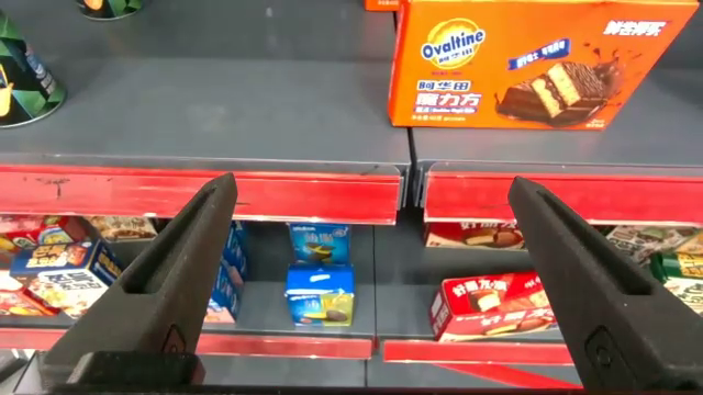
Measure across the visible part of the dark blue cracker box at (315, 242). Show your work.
Physical size ~ 9.5 cm
Opposite edges: (292, 242), (348, 244)
Size in the image = sqrt((348 - 292)**2 + (244 - 242)**2) = 56 px
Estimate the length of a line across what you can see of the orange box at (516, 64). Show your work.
Physical size ~ 17.1 cm
Opposite edges: (393, 64), (654, 64)
Size in the image = 654 - 393 = 261 px
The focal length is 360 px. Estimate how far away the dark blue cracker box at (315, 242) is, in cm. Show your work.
Depth = focal length * physical size / size in the image = 360 * 9.5 / 56 = 61.1 cm
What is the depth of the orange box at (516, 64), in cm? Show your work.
Depth = focal length * physical size / size in the image = 360 * 17.1 / 261 = 23.6 cm
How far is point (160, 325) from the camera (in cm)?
7.2
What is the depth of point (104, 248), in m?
0.519
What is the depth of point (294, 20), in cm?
39.6
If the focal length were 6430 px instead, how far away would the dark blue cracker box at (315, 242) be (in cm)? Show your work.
Depth = focal length * physical size / size in the image = 6430 * 9.5 / 56 = 1090.8 cm
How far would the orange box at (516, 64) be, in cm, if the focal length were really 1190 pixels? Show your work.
Depth = focal length * physical size / size in the image = 1190 * 17.1 / 261 = 78.0 cm
